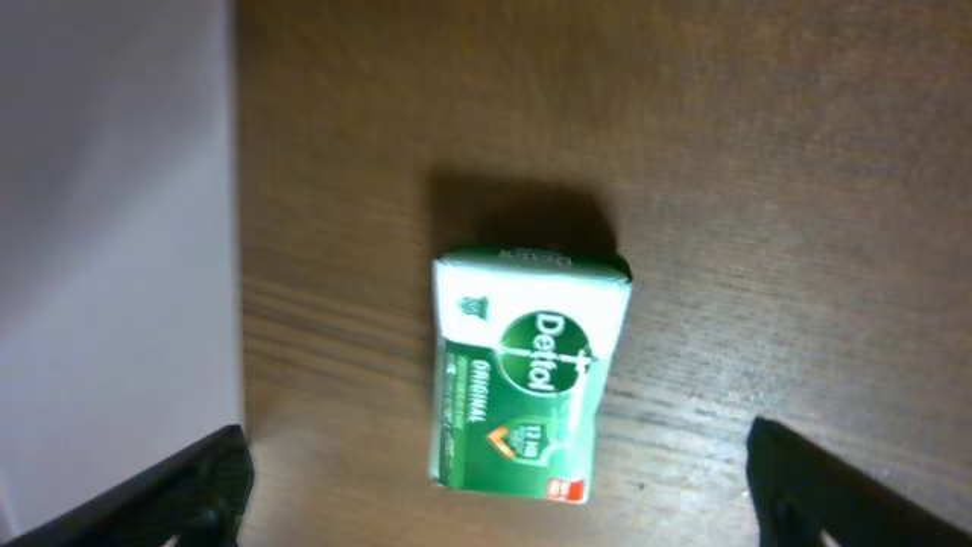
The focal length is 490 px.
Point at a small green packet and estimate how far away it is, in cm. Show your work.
Pixel: (532, 304)
Opposite edges: (436, 365), (605, 380)
Size in the image = √((605 − 436)² + (380 − 365)²) = 170 px
Real size ≈ 5.2 cm
Depth = focal length × real size / size in the image = 490 × 5.2 / 170 = 15.0 cm
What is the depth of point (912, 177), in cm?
13.6
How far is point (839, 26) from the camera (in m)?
0.126
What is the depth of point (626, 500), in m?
0.198
